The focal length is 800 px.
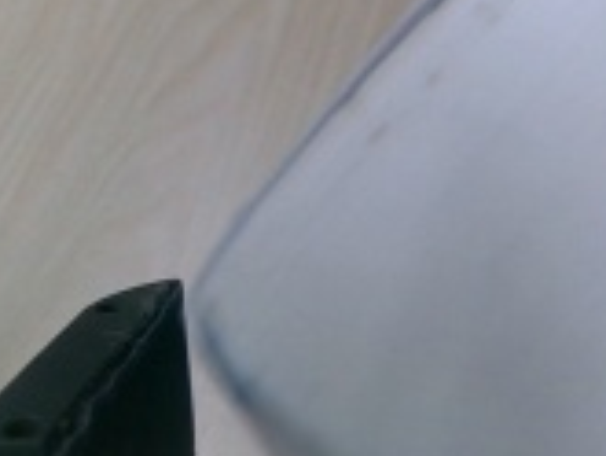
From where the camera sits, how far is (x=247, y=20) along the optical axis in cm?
33.7

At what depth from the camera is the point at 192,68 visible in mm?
328

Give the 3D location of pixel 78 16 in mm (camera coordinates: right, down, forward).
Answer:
(-90, -85, 338)

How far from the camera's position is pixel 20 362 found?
0.281 meters

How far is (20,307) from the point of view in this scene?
289 mm

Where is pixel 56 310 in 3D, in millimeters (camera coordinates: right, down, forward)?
(-86, 30, 288)

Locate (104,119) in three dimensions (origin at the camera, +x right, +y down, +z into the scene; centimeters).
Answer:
(-7.6, -4.1, 31.9)

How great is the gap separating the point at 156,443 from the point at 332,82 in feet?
0.842

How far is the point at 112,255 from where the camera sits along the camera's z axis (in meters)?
0.297

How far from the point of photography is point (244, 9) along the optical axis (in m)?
0.339

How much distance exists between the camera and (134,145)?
314 millimetres

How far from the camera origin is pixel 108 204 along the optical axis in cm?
30.5

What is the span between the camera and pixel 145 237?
11.78 inches
